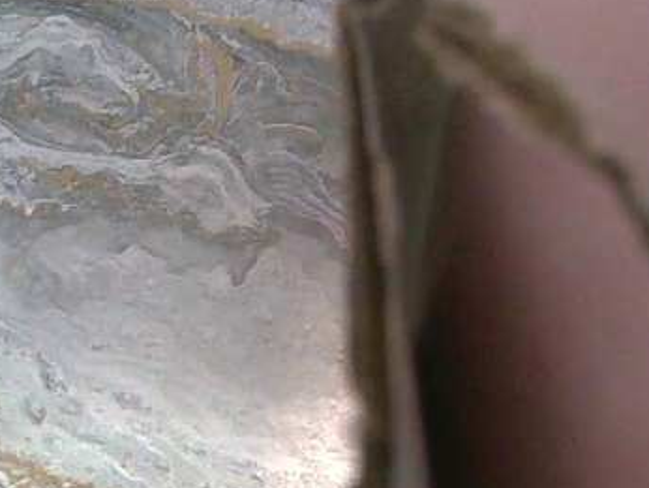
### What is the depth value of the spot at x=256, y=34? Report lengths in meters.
0.198 meters

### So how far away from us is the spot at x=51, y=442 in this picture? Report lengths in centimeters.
20.5 centimeters

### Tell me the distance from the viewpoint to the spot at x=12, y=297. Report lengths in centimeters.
20.2 centimeters

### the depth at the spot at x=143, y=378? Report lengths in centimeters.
20.4 centimeters

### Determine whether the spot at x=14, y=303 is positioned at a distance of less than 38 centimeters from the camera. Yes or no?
yes

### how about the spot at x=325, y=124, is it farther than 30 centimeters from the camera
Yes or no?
no

